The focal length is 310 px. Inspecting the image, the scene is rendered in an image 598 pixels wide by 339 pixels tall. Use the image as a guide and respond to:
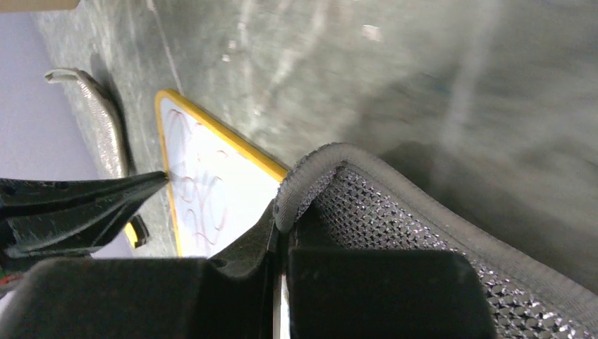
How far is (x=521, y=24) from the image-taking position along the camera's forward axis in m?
0.075

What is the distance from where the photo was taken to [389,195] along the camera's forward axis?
0.100 meters

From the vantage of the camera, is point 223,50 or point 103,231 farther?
point 103,231

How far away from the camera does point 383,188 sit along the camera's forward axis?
0.330ft

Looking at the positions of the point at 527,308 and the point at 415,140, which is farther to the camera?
the point at 415,140

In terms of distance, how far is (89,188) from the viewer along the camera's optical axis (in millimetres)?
236

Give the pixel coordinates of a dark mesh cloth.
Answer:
[423,240]

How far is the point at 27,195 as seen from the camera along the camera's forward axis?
202 mm

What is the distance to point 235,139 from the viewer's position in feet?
0.605

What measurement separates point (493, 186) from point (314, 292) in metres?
0.084

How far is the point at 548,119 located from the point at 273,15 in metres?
0.108

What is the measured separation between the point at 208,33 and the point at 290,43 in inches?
2.65

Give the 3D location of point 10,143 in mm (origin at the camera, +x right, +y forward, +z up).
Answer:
(-520, 536, 43)

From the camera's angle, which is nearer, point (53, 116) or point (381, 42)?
point (381, 42)

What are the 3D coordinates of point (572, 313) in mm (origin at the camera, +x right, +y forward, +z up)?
(69, 78, -37)

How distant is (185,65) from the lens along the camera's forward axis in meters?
0.202

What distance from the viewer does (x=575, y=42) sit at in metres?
0.069
